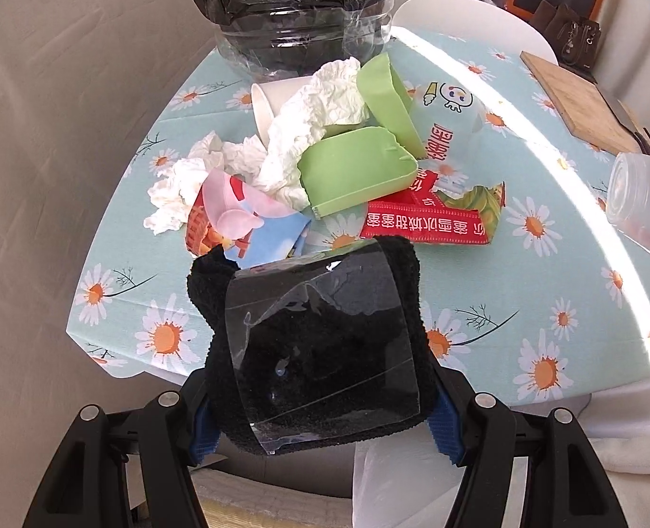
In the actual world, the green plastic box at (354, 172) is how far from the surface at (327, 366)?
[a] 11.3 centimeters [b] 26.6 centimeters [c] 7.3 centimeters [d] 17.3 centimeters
d
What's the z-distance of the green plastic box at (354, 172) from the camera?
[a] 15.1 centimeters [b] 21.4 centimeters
b
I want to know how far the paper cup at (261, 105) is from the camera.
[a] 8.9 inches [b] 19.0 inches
a
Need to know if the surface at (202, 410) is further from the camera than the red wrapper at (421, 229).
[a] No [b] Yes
a
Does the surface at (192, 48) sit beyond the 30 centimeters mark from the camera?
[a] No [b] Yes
b
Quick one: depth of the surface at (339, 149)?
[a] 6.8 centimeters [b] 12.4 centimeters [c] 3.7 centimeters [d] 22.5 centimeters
d
